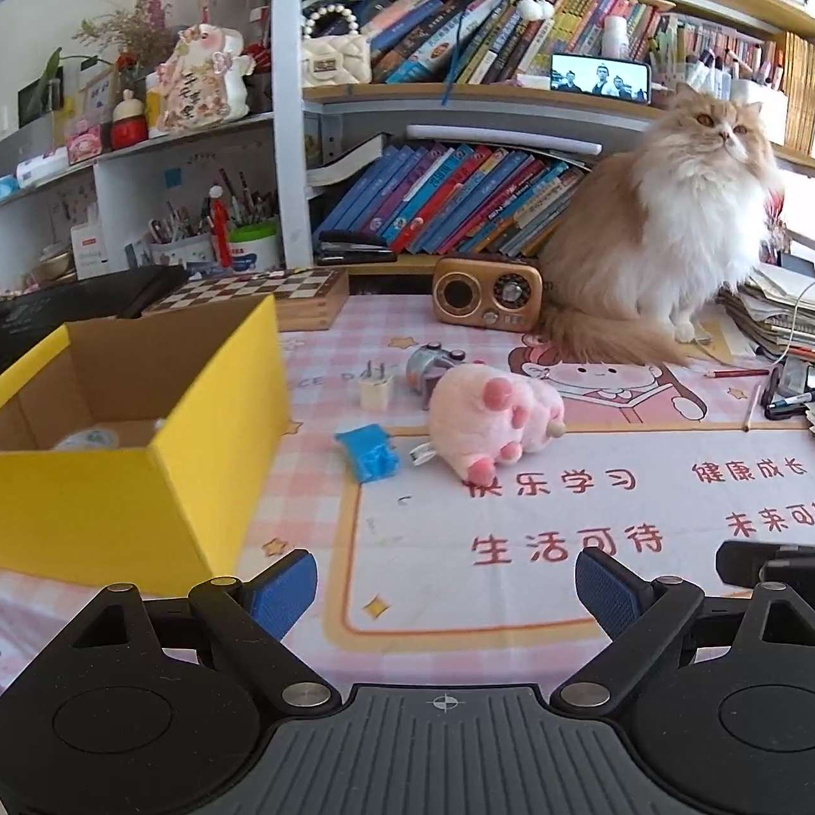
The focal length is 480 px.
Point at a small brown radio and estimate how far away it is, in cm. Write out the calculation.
Pixel: (488, 291)
Edges: (431, 289), (541, 300)
Size in the image = √((541 - 431)² + (300 - 289)²) = 111 px
True size ≈ 13.9 cm
Distance = focal length × true size / size in the image = 480 × 13.9 / 111 = 60.1 cm
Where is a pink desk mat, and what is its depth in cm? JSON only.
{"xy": [575, 511], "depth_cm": 33.6}
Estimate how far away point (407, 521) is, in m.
0.325
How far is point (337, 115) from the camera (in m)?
0.769
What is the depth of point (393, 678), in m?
0.231
